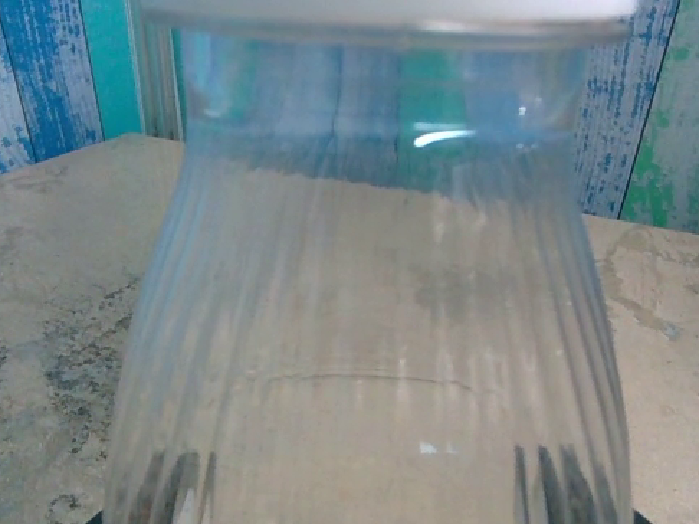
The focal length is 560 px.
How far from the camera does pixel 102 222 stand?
45.5 cm

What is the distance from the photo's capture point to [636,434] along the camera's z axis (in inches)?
10.33

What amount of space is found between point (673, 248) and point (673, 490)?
0.280 m

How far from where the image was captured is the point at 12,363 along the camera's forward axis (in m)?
0.292

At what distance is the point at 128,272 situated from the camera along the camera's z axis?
383mm

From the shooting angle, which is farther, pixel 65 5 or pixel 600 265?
pixel 65 5

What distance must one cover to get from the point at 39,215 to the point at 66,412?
0.256 m

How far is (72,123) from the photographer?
628mm

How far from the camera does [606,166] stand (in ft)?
1.805

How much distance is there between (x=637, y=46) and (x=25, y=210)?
545 mm

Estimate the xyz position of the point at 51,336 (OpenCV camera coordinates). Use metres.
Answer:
(-0.167, 0.042, 0.314)

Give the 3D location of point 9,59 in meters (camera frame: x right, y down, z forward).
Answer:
(-0.327, -0.194, 0.549)

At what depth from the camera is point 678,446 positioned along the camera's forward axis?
0.256 meters

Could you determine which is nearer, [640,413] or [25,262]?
[640,413]

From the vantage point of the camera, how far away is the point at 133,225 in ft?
1.482

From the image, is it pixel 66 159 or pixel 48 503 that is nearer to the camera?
pixel 48 503

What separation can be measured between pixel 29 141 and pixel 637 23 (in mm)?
593

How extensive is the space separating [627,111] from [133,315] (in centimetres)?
46.5

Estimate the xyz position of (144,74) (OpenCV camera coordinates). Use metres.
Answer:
(-0.251, -0.229, 0.698)

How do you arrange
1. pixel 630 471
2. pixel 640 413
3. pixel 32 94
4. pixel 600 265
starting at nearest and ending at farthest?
pixel 630 471, pixel 640 413, pixel 600 265, pixel 32 94

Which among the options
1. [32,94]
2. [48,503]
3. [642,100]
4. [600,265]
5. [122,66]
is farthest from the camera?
[122,66]

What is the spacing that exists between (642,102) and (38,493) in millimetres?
546

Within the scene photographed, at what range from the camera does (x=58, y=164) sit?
57.6cm
